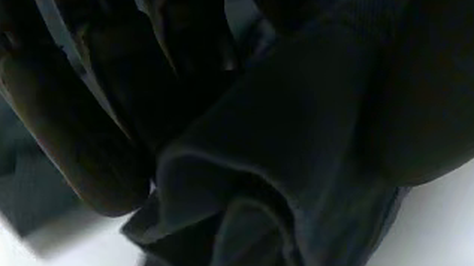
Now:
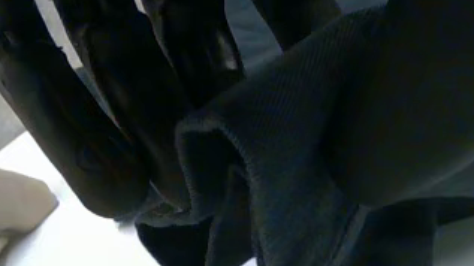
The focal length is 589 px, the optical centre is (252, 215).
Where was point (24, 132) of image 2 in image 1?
out of view
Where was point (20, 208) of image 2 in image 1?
out of view
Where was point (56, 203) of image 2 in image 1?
out of view
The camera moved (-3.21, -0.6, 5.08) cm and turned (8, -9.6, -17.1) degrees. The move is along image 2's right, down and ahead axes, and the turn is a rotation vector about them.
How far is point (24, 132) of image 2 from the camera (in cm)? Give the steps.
In image 1: out of view, so can't triangulate
Depth by eye ≈ 63.2 cm
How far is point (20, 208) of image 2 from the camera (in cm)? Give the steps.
In image 1: out of view, so can't triangulate
Depth by eye ≈ 40.9 cm
